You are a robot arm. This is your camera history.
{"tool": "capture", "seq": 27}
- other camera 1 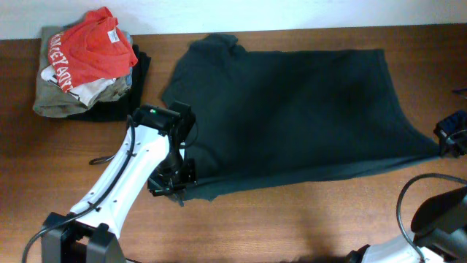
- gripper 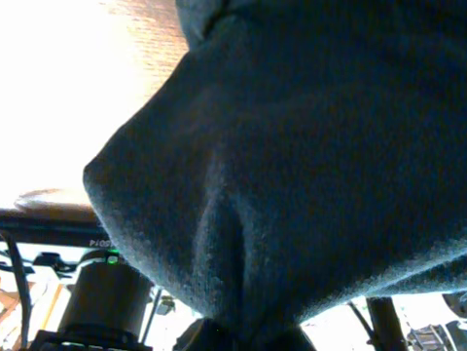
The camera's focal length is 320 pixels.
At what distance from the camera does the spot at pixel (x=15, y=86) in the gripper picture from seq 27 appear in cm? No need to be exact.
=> 20
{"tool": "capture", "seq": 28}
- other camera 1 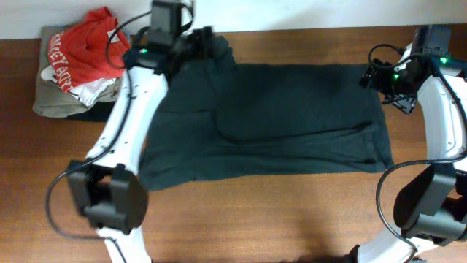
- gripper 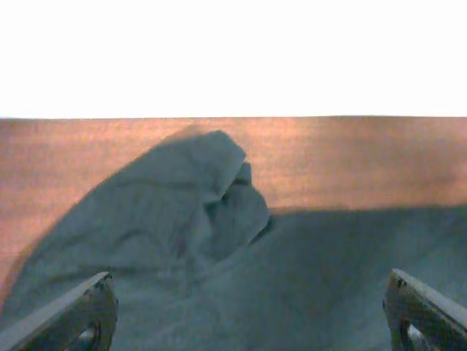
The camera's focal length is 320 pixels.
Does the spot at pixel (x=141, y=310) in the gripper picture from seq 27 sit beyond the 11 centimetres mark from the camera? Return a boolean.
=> True
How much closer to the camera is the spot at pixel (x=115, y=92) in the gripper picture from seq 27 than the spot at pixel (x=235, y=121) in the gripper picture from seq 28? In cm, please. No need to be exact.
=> 21
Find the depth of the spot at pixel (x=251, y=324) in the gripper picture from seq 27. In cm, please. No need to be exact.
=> 6
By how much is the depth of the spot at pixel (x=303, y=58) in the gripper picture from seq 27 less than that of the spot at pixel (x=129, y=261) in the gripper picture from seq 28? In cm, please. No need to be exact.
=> 19
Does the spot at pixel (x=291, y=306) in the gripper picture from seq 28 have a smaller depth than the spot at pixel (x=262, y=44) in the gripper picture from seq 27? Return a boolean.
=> False
